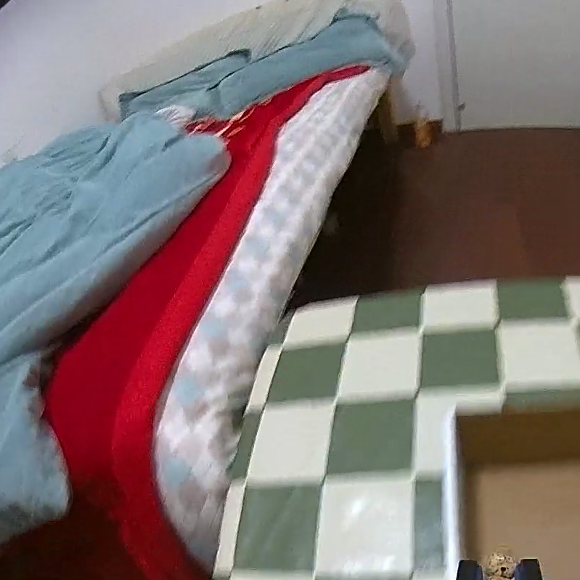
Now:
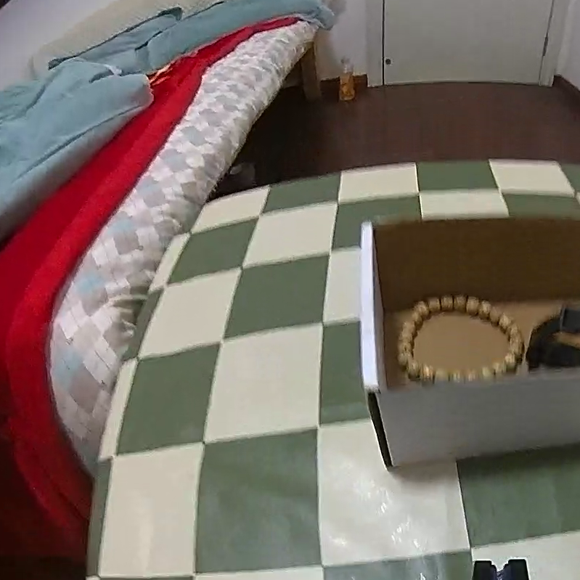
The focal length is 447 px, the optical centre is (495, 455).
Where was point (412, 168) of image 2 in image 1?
[491, 289]
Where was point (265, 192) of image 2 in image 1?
[352, 306]
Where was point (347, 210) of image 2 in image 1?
[430, 342]
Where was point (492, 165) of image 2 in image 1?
[567, 285]
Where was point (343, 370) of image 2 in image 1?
[432, 523]
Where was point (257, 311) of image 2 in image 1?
[353, 452]
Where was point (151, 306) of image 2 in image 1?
[252, 428]
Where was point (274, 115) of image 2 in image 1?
[352, 160]
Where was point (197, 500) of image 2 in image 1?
out of view
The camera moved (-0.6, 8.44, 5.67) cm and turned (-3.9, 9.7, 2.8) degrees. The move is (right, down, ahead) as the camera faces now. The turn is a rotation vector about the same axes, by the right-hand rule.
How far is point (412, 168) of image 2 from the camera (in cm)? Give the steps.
Match in image 1: (491, 289)
Lens distortion: too large to triangulate
Depth by eye ≈ 37.6 cm
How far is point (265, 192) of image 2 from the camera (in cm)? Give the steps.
Match in image 1: (352, 306)
Lens distortion: too large to triangulate
Depth by eye ≈ 34.6 cm
